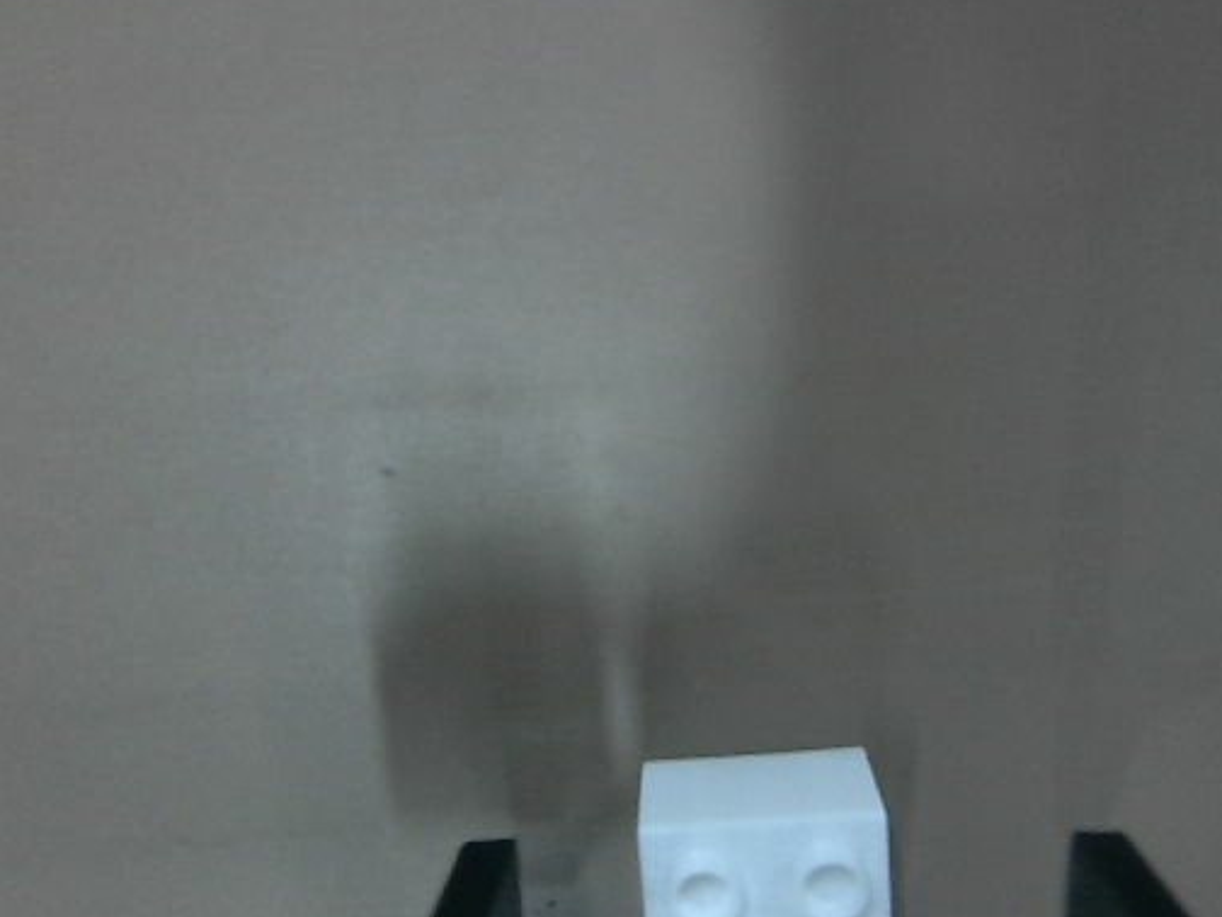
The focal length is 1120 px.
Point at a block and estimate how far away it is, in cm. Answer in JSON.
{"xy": [762, 850], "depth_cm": 14.5}
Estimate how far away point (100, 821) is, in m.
0.165
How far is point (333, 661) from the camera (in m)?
0.160
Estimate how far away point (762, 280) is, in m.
0.150
